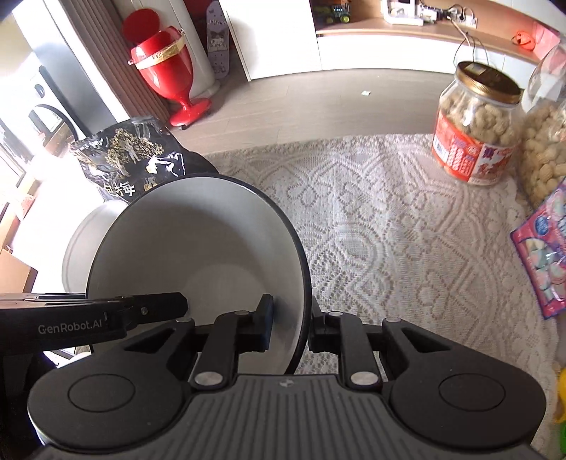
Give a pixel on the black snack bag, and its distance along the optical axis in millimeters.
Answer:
(130,159), 290 millimeters

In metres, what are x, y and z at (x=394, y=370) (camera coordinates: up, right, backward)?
(-0.040, 0.033, -0.068)

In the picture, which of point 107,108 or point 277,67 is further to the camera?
point 277,67

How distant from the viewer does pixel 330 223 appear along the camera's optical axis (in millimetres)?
306

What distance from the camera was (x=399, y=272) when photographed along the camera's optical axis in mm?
258

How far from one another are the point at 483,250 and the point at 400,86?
1.258 meters

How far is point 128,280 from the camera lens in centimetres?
16.0

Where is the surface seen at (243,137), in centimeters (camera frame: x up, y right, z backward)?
(44.9, -19.4, -111.1)

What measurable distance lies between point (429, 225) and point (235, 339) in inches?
10.85

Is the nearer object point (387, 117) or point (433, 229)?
point (433, 229)

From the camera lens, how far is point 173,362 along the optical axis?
0.063 metres

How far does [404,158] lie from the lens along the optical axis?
0.334m

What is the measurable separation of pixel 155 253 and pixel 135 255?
0.049 feet

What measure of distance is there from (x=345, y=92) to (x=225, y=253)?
4.195 ft

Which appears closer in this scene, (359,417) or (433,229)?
(359,417)

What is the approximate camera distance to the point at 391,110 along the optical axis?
3.391ft

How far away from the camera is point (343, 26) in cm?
109.0

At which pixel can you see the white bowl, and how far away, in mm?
[81,243], 288 mm

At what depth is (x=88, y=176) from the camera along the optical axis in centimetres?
33.6
